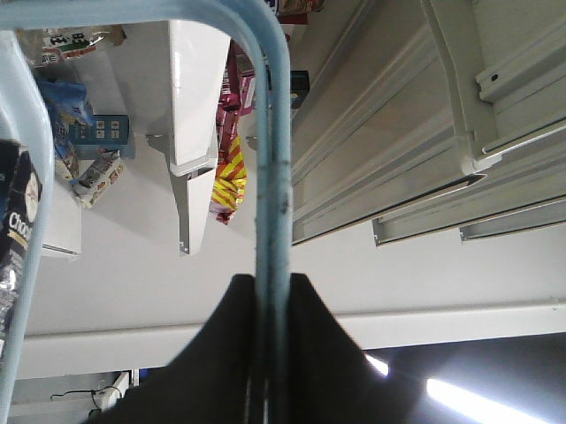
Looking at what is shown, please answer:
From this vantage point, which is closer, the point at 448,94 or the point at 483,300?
the point at 448,94

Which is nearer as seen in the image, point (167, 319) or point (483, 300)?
point (167, 319)

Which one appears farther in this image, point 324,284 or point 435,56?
point 324,284

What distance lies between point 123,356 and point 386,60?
1025 mm

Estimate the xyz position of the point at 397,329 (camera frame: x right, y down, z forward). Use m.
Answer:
(0.384, 0.432, 1.381)

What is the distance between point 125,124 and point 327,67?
522 millimetres

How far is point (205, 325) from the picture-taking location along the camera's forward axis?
87mm

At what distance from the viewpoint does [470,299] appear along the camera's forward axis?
1453 millimetres

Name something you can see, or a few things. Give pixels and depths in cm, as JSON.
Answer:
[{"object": "cookies", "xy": [13, 239], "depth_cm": 21.8}, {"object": "handle", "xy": [271, 159], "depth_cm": 10.7}]

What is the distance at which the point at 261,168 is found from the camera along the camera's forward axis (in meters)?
0.109

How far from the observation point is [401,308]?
1390 millimetres

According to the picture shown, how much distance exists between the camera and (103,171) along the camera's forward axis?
1.067 meters

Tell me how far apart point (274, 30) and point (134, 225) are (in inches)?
47.21

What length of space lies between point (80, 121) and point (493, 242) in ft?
4.322

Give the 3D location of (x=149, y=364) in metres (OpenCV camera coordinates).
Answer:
(-0.349, 0.478, 1.211)

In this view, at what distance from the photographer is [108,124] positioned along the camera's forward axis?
1051 mm

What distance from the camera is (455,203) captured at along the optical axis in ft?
3.231

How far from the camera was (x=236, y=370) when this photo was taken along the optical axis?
0.070 meters
